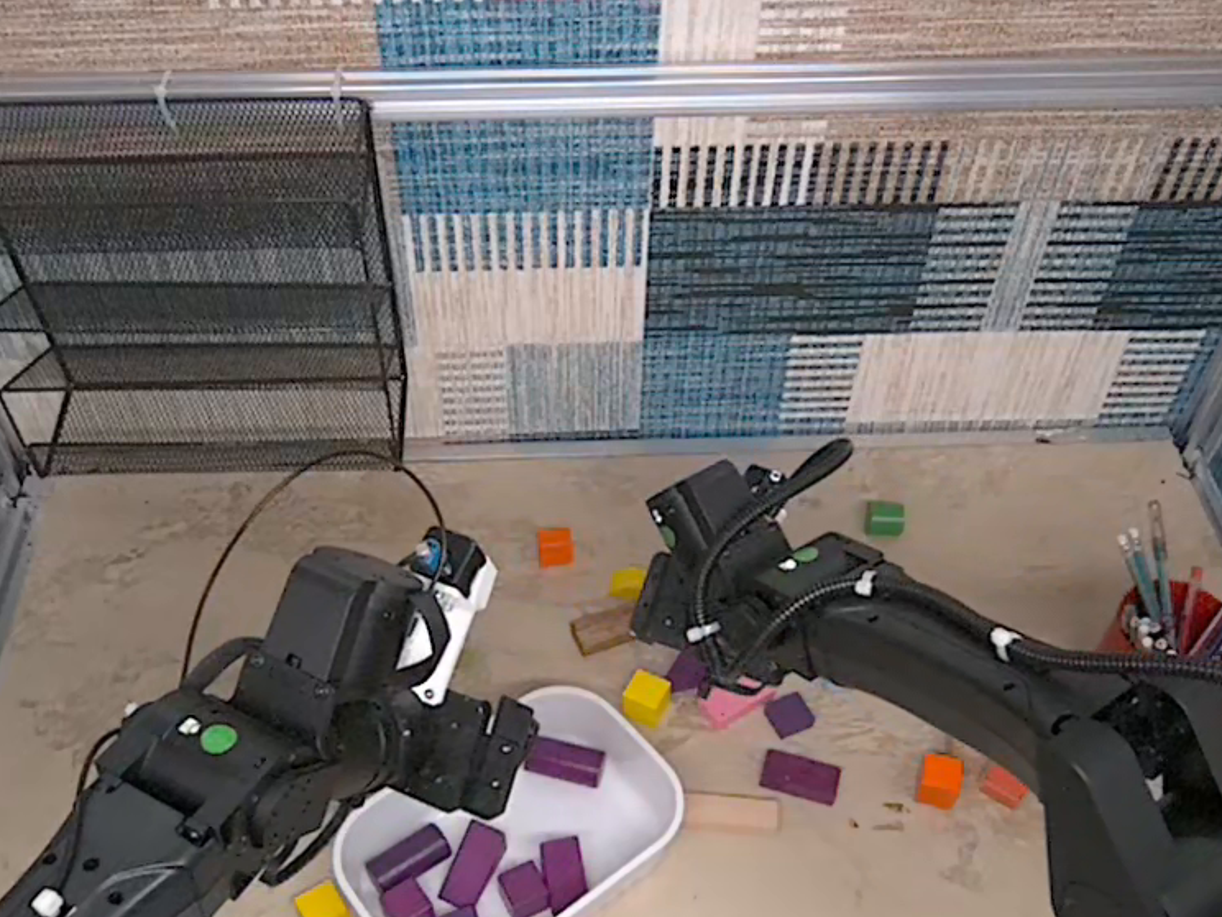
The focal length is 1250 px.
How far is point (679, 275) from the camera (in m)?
1.13
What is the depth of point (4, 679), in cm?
108.6
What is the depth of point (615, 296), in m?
1.15
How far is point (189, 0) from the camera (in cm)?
91.2
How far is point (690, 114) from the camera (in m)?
1.01
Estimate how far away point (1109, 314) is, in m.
1.17
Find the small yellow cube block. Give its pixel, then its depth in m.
(321, 914), 0.913 m
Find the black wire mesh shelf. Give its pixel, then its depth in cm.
(92, 247), 108.0 cm
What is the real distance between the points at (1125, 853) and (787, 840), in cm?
43.7
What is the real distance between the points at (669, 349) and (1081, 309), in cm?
38.4
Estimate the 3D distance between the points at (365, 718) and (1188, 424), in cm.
98.1
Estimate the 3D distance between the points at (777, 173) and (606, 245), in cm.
16.0
